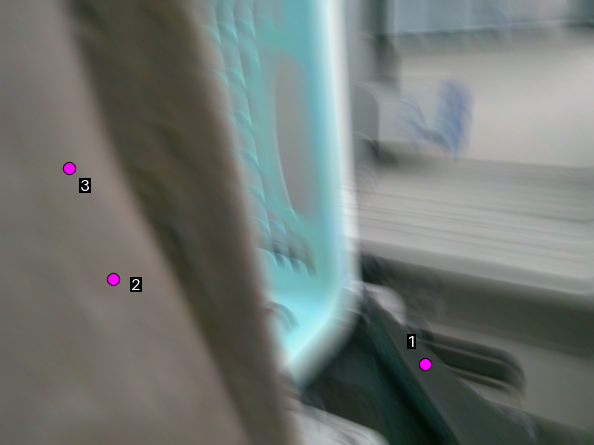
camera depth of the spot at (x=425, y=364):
74 millimeters
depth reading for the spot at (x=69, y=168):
72 millimeters
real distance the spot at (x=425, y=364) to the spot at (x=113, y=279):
66 millimeters
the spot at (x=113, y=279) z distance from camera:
75 millimeters
